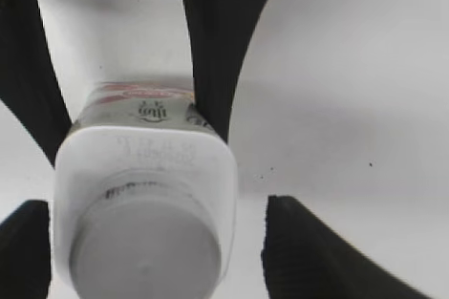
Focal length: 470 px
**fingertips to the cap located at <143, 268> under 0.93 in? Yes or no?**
yes

